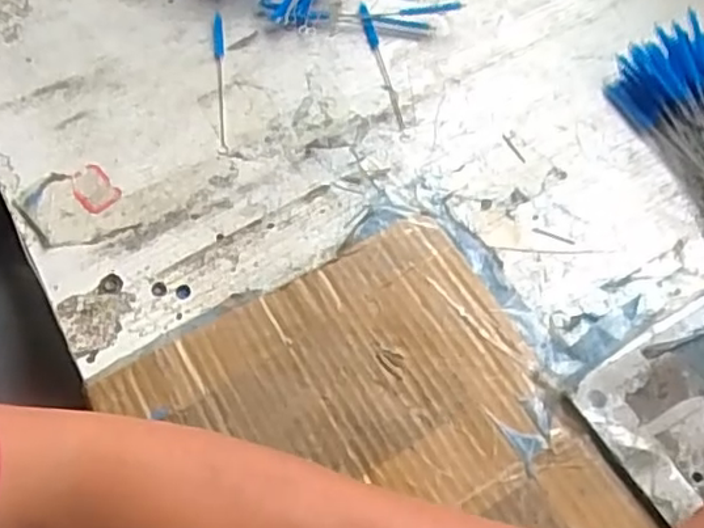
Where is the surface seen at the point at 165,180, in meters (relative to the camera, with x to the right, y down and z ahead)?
(-0.120, -0.055, 0.470)

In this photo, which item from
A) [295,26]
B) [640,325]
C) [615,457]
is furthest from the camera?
[295,26]

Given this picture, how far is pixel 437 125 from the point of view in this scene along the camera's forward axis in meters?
0.493

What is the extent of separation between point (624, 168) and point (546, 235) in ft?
0.253

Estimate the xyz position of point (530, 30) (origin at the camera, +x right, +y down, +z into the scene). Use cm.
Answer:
(13.1, -17.4, 54.3)

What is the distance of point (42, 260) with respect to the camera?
1.452ft

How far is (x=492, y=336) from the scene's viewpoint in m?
0.416

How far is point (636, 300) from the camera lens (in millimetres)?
432

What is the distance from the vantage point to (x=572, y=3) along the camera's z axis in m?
0.555

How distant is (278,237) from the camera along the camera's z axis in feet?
1.482

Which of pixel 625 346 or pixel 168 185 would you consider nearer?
pixel 625 346

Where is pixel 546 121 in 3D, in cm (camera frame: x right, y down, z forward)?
(13.0, -9.7, 49.9)

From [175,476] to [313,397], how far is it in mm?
108

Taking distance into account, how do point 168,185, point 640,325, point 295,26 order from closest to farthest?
point 640,325 < point 168,185 < point 295,26

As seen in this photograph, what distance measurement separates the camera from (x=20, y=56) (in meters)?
0.528

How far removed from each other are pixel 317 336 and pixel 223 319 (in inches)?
2.16

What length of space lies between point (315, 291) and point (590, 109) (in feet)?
0.759

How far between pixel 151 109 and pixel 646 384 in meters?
0.351

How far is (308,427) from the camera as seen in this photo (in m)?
0.393

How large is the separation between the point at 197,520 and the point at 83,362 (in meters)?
0.148

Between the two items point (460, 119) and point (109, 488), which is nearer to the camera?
point (109, 488)

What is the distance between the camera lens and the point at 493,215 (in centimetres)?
46.0

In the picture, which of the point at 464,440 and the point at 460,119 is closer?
the point at 464,440
